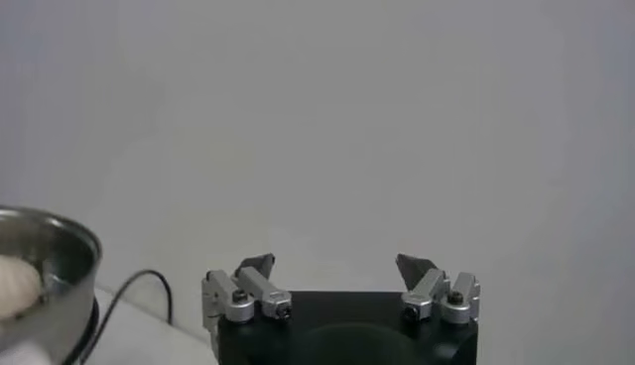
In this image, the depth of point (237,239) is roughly 483 mm.
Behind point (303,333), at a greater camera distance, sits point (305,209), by 304 mm.
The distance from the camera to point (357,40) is 382 mm.
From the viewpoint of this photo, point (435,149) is 363 mm away.
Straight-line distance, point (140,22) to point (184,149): 210 mm.
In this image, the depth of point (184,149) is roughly 499 mm.
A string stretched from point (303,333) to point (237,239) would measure 371 mm.
